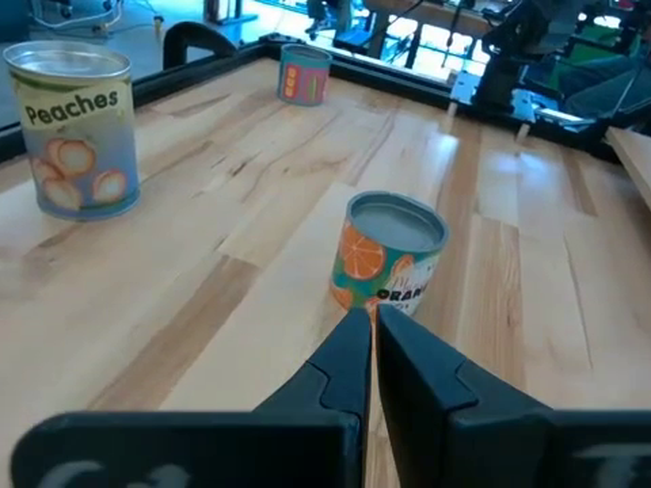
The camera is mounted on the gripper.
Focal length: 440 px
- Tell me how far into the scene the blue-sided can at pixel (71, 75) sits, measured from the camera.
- 24.8 cm
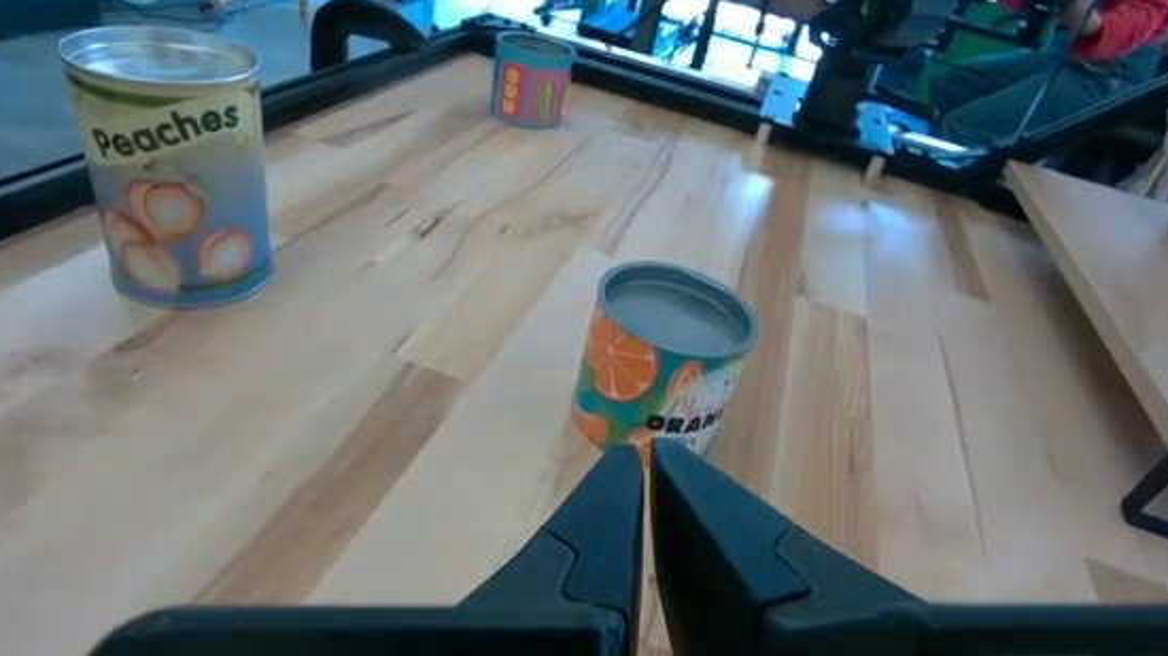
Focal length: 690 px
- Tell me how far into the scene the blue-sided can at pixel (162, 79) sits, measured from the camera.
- 24.7 cm
